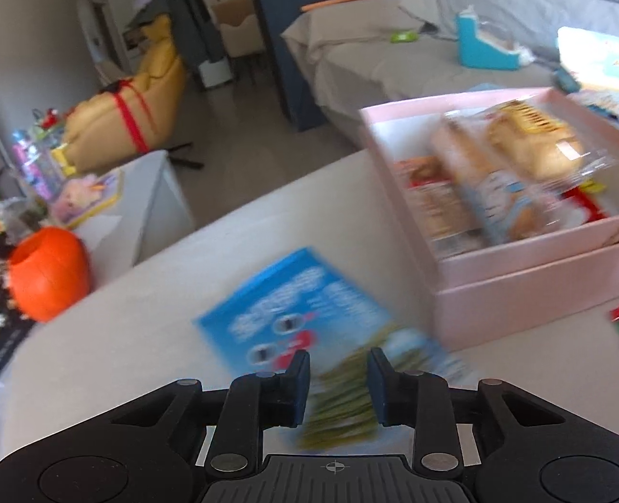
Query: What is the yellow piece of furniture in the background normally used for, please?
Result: Sitting on
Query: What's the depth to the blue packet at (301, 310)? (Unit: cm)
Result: approx. 19.4 cm
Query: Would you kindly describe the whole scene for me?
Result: A robot gripper is held over a pale tabletop, with a snack packet in front of it and a pink box of wrapped food to the right. Behind the table there is a yellow armchair on the left and a surface draped in pale fabric on the right. A smaller white table with an orange round container and other items stands at the left.
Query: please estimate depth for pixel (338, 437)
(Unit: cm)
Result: approx. 13.8 cm
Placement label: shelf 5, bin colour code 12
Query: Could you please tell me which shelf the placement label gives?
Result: The label gives shelf 5.
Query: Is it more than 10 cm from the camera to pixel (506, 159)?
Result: yes
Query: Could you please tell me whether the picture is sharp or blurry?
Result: The picture is rather blurry, especially around the packet lying on the table.
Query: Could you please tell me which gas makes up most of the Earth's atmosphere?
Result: Nitrogen
